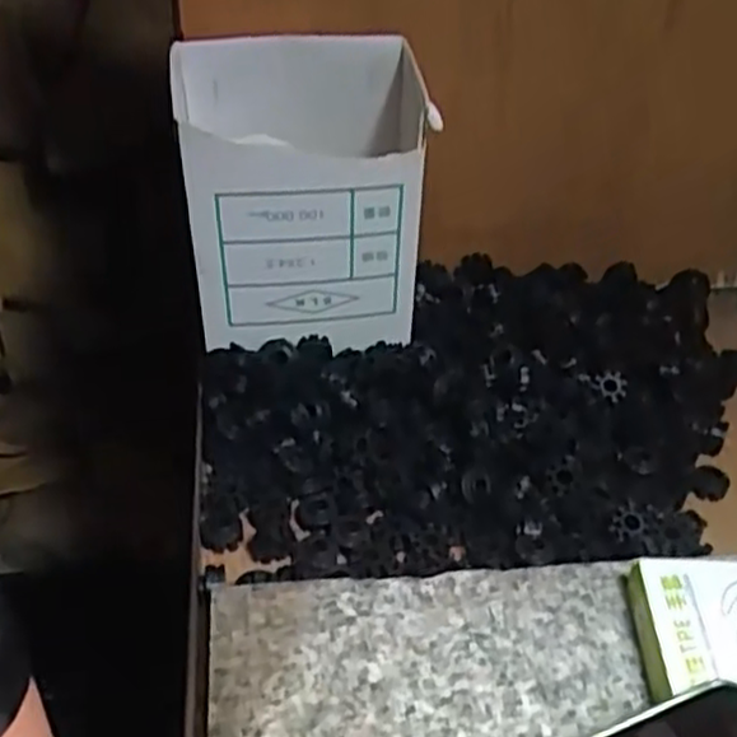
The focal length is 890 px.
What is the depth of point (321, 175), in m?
0.431
